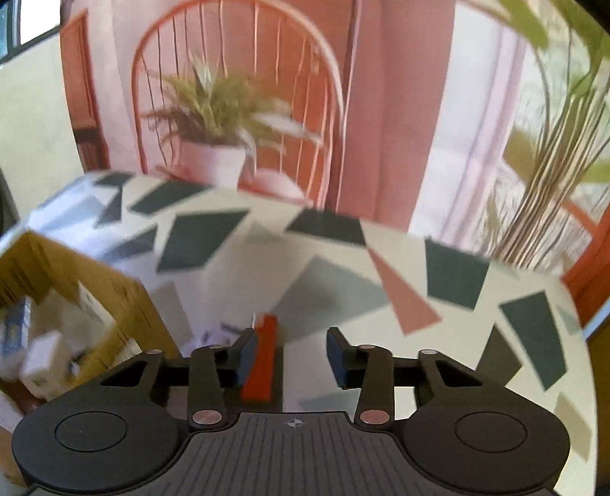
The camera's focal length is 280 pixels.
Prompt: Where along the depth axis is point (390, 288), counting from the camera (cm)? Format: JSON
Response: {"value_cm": 30.7}

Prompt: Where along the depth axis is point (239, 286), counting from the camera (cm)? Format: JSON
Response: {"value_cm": 30.3}

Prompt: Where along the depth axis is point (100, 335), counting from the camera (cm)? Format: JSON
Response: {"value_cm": 21.4}

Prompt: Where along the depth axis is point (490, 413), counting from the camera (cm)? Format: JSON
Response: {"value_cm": 4.9}

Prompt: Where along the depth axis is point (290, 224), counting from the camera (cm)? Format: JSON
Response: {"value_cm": 39.3}

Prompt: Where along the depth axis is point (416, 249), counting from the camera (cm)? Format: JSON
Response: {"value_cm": 36.4}

